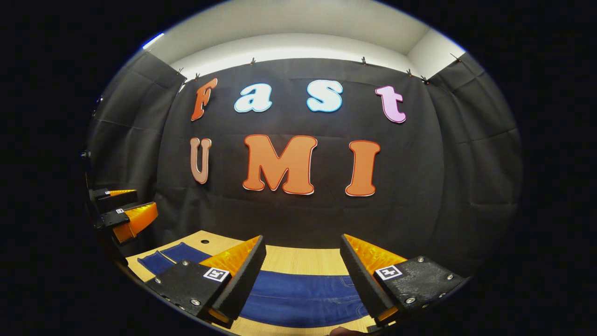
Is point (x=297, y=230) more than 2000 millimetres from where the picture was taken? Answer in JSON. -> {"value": false}
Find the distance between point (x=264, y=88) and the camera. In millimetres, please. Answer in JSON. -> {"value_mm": 694}
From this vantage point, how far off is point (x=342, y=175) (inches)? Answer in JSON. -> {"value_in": 27.1}
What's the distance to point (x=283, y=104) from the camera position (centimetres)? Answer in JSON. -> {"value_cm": 68.4}
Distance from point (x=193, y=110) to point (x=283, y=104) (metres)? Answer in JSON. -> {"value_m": 0.650}
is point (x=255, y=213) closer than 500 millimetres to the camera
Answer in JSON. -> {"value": false}
